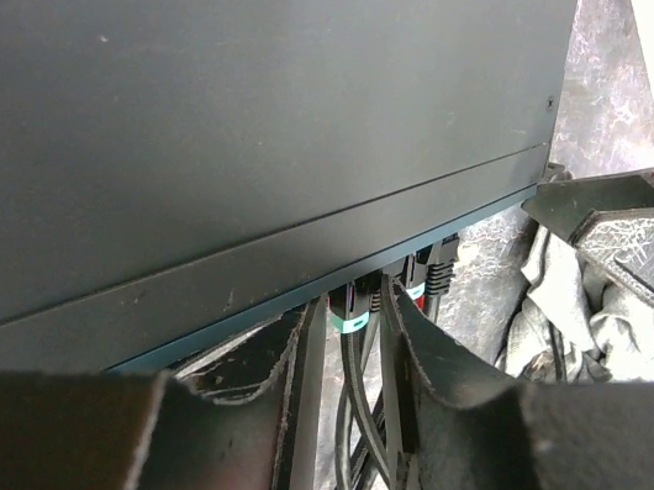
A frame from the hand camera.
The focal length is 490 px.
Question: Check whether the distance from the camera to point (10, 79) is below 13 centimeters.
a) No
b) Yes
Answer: b) Yes

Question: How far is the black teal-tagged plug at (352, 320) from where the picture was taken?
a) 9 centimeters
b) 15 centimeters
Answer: b) 15 centimeters

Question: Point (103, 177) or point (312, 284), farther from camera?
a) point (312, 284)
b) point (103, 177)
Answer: a) point (312, 284)

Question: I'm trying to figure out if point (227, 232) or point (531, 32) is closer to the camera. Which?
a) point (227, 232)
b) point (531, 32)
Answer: a) point (227, 232)

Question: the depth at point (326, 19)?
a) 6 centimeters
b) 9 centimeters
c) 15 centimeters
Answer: b) 9 centimeters

